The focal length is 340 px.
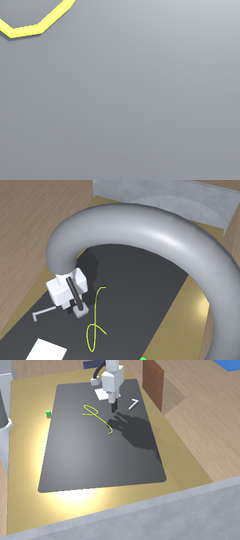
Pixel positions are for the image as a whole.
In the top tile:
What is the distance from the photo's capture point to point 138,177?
125 mm

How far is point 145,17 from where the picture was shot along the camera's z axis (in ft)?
0.38

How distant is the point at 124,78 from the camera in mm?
118

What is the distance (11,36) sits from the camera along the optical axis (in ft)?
0.36

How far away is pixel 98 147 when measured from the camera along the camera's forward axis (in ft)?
0.40

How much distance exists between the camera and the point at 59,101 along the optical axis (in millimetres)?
118
